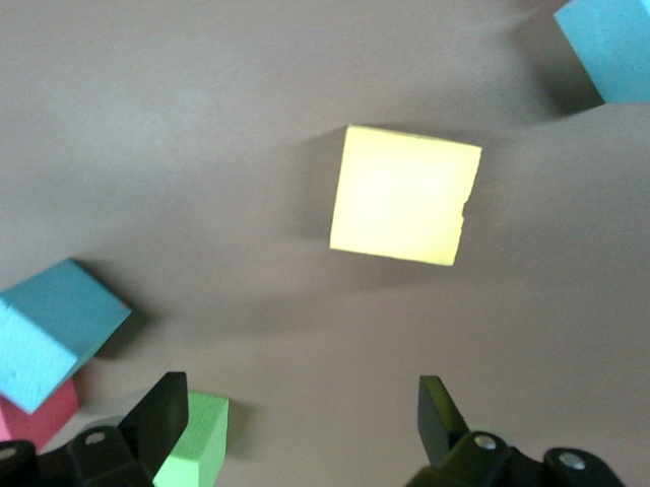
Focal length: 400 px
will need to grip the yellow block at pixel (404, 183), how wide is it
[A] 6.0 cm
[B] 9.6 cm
[A] 6.0 cm
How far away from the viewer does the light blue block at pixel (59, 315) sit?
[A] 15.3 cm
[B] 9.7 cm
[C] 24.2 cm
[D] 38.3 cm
[C] 24.2 cm
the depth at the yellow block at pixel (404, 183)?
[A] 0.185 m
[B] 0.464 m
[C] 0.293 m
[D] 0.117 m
[A] 0.185 m
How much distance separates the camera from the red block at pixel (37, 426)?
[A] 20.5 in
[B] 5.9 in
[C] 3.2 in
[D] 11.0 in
[D] 11.0 in
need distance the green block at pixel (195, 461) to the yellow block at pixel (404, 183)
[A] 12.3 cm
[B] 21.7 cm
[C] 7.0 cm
[B] 21.7 cm
